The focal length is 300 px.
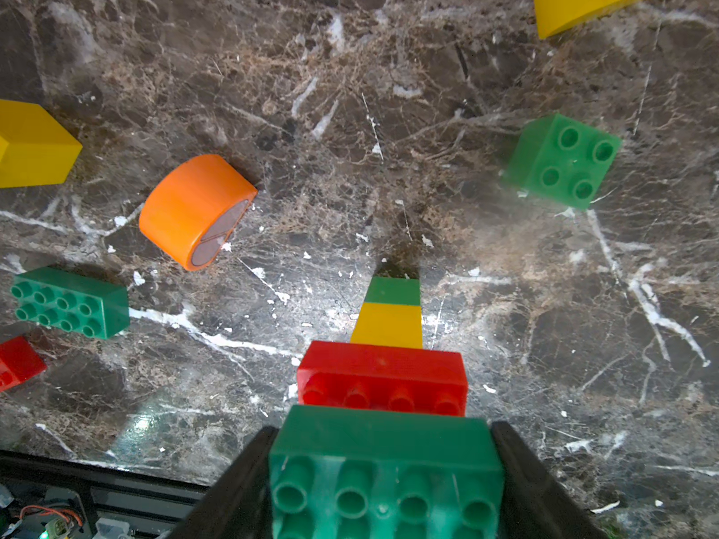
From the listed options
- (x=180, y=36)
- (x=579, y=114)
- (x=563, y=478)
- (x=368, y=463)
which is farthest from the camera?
(x=563, y=478)

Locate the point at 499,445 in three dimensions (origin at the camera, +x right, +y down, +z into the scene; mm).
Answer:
(39, 45, 80)

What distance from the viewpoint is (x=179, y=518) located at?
314 millimetres

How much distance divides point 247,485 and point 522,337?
184 millimetres

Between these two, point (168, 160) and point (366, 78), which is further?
point (168, 160)

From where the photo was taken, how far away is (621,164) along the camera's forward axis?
0.510 ft

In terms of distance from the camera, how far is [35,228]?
23.4cm

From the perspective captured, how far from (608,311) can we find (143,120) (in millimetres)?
311

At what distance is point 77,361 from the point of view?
270mm

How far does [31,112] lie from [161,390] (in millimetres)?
194

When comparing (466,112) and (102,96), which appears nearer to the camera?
(466,112)

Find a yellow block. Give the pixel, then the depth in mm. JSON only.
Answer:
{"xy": [387, 324], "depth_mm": 149}

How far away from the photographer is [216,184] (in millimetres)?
176

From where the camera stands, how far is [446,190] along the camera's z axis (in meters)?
0.176

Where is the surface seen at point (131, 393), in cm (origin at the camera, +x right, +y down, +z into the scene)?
(-18.9, 9.6, 27.1)

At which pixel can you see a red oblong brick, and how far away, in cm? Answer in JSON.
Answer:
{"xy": [382, 373], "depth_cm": 11.2}

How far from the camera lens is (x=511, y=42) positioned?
14.9 cm

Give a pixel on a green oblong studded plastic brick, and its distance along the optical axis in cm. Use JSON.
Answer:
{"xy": [384, 467], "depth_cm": 7.8}

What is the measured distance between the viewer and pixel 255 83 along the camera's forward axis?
178 mm

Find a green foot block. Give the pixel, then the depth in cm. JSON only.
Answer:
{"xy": [392, 290], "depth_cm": 18.1}

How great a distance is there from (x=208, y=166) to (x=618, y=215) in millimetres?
238
